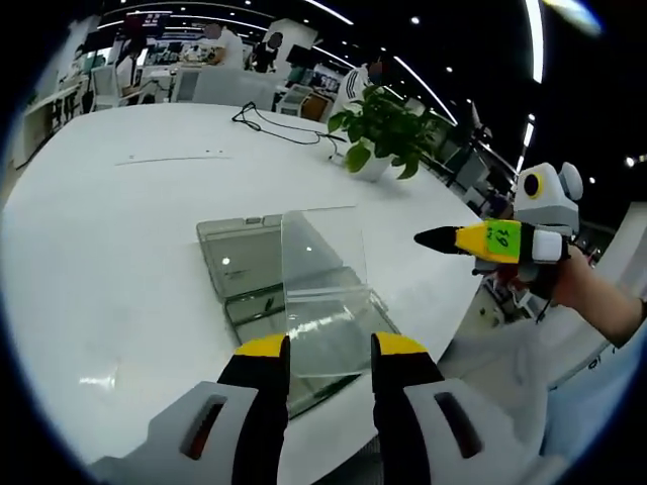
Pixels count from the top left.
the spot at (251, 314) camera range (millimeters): 206
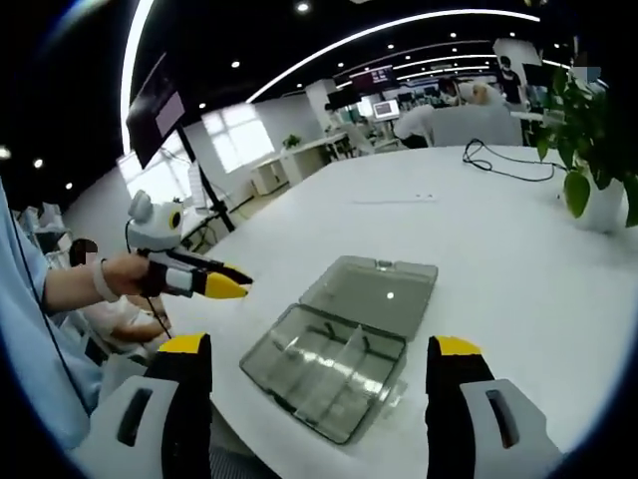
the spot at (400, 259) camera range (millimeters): 332
